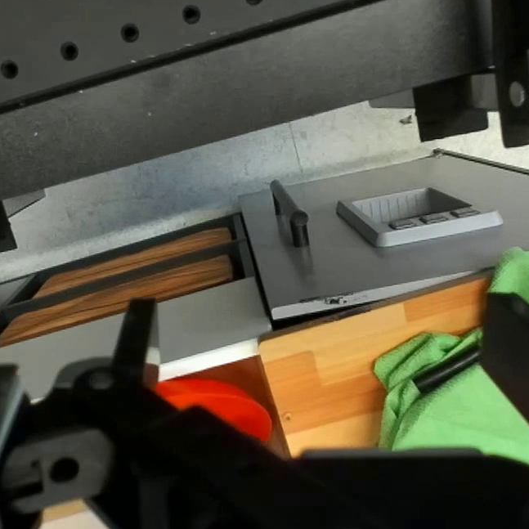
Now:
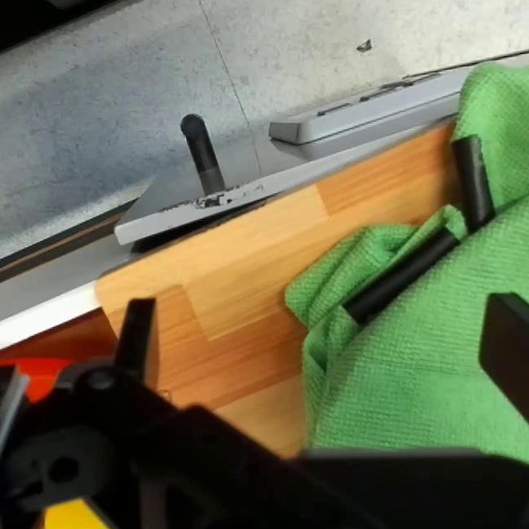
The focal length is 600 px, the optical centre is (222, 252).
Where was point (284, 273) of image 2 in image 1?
[375, 351]
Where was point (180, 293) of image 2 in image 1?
[309, 356]
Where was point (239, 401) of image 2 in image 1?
[330, 425]
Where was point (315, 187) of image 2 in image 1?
[401, 304]
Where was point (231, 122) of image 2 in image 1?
[288, 167]
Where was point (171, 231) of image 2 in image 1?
[307, 315]
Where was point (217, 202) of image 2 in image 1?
[337, 301]
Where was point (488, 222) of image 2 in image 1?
hidden
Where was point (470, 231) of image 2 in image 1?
hidden
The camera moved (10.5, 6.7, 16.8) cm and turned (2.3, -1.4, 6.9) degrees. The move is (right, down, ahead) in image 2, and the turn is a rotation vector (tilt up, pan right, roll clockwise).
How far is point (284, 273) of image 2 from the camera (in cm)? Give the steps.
In image 1: (375, 351)
Lens distortion: small
Corrected for the turn = (375, 351) rotated by (-2.3, 1.4, -6.9) degrees = (404, 356)
Parallax in x = 404 - 284 = 120 px
Pixels from centre = 404 - 222 = 182 px
Depth = (focal length · move right - pixels from centre · move ahead) / parallax = (600 · 10.5 - 182 · 16.8) / 120 = (6300 - 3057.6) / 120 = 3242.4 / 120 = 27.0 cm
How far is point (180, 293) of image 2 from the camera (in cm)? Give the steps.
In image 1: (309, 356)
Lens distortion: small
Corrected for the turn = (309, 356) rotated by (-2.3, 1.4, -6.9) degrees = (338, 369)
Parallax in x = 338 - 180 = 158 px
Pixels from centre = 338 - 222 = 116 px
Depth = (focal length · move right - pixels from centre · move ahead) / parallax = (600 · 10.5 - 116 · 16.8) / 158 = (6300 - 1948.8) / 158 = 4351.2 / 158 = 27.5 cm
